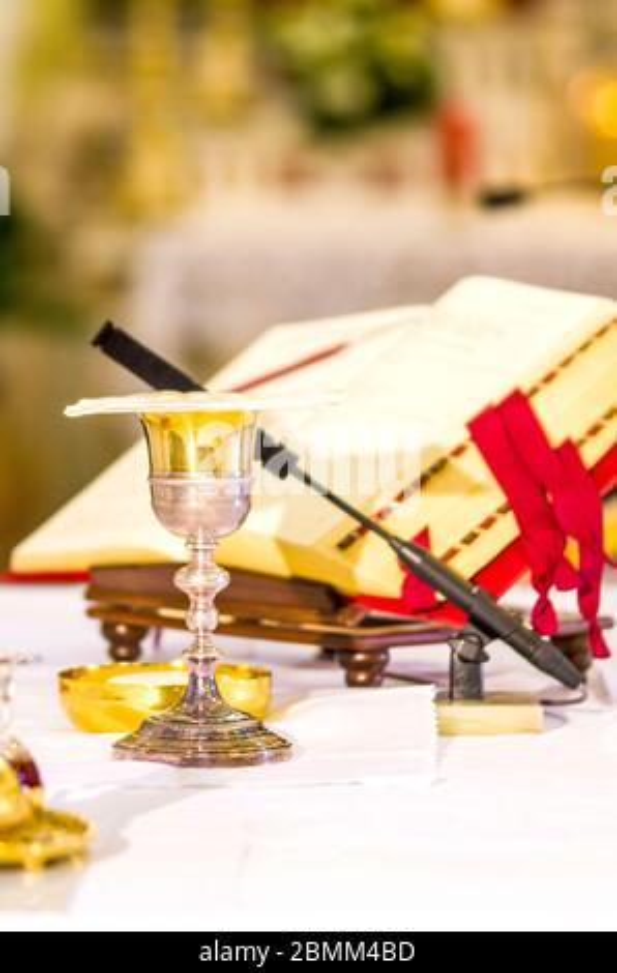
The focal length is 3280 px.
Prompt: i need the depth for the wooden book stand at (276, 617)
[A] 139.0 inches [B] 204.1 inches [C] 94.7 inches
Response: C

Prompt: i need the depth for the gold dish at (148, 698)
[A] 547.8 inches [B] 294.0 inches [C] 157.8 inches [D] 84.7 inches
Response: D

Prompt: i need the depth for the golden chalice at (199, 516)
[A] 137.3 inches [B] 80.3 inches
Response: B

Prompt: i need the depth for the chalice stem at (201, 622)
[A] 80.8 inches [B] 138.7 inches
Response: A

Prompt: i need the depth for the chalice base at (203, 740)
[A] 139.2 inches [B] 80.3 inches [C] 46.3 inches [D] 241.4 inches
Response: B

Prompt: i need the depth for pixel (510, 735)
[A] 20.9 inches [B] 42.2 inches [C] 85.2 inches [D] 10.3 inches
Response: C

